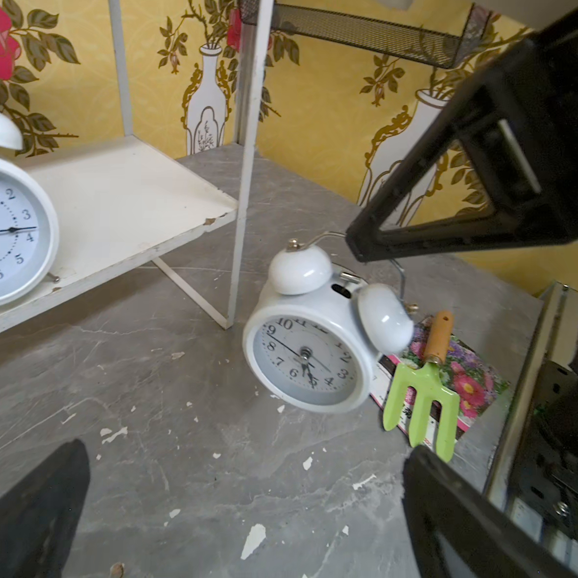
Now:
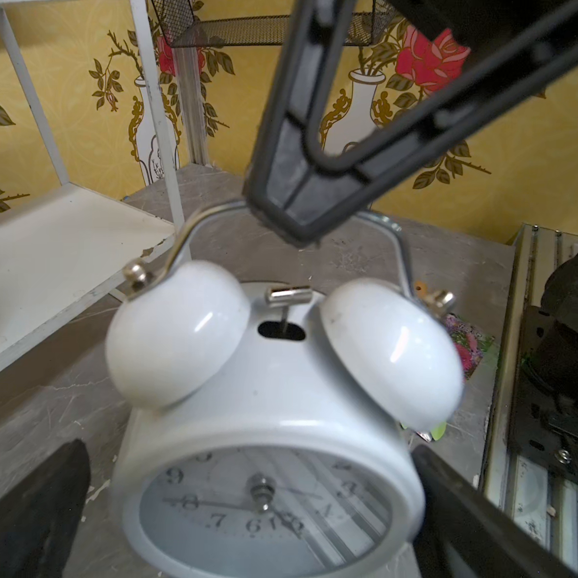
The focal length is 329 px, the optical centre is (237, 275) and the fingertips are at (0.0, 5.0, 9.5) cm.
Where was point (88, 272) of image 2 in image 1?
[152, 227]
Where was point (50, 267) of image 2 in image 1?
[116, 213]
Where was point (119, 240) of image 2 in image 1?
[183, 203]
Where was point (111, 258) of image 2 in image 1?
[175, 220]
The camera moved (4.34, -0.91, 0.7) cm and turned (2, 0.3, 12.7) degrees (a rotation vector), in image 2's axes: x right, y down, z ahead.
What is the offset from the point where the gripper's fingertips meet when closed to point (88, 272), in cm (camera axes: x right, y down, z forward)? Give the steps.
In image 1: (152, 227)
Lens distortion: small
Without the rotation = (152, 227) rotated by (-2, -0.3, -12.7) degrees = (143, 258)
Parallax in x = 143 - 88 = 55 px
Pixels from centre = 143 - 237 = -94 px
Depth = (focal length * move right - pixels from centre * move ahead) / parallax = (329 * 4.34 - (-94) * 0.7) / 55 = (1427.86 - (-65.8)) / 55 = 1493.66 / 55 = 27.2 cm
Right of the camera = (x - centre x) * depth / focal length = (88 - 237) * 27.2 / 329 = -12.3 cm
Down from the camera = (y - centre y) * depth / focal length = (272 - 275) * 27.2 / 329 = -0.2 cm
Offset = (right, down, depth) - fingertips = (-12.3, -0.2, 27.2) - (0.0, 5.0, 9.5) = (-12.3, -5.2, 17.7) cm
Would closing now pinch that exact spot? no
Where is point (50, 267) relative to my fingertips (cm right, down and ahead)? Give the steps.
In image 1: (116, 213)
Lens distortion: small
Without the rotation = (116, 213) rotated by (-2, -0.3, -12.7) degrees = (105, 253)
Parallax in x = 105 - 50 = 55 px
Pixels from centre = 105 - 237 = -132 px
Depth = (focal length * move right - pixels from centre * move ahead) / parallax = (329 * 4.34 - (-132) * 0.7) / 55 = (1427.86 - (-92.4)) / 55 = 1520.26 / 55 = 27.6 cm
Right of the camera = (x - centre x) * depth / focal length = (50 - 237) * 27.6 / 329 = -15.7 cm
Down from the camera = (y - centre y) * depth / focal length = (267 - 275) * 27.6 / 329 = -0.7 cm
Offset = (right, down, depth) - fingertips = (-15.7, -0.7, 27.6) - (0.0, 5.0, 9.5) = (-15.7, -5.7, 18.1) cm
Would closing now pinch that exact spot? no
